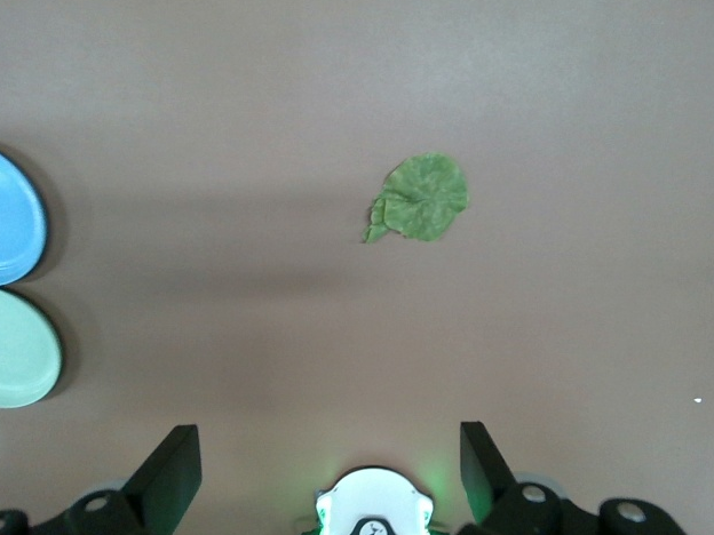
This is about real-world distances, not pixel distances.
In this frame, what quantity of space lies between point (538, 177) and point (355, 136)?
0.772ft

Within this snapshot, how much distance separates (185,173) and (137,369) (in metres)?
0.31

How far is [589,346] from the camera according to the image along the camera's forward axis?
621mm

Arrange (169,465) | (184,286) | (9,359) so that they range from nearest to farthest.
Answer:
(169,465) < (184,286) < (9,359)

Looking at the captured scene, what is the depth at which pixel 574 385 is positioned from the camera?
2.106 feet

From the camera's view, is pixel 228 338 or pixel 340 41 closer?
pixel 340 41

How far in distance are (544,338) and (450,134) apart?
0.31 metres

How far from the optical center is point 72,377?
2.227 ft

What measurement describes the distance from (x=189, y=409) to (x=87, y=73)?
48.7 centimetres

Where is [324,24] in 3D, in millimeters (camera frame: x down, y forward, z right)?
(-282, 511, -38)

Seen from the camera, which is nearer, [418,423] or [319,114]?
[319,114]

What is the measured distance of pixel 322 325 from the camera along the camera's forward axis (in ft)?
2.07

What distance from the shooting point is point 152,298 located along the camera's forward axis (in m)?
0.63

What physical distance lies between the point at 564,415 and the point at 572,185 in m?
0.34

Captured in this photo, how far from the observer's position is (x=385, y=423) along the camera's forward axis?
67.7 centimetres

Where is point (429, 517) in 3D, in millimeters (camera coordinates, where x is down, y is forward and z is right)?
(406, 711, 118)

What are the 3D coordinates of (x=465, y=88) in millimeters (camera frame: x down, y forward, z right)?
(-214, 525, 129)

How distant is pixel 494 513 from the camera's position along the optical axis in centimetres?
9.9

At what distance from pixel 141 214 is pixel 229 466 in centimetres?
42.3

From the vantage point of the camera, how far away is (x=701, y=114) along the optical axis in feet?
1.71

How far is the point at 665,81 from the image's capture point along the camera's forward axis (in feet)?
1.68

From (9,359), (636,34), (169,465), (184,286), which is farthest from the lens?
(9,359)
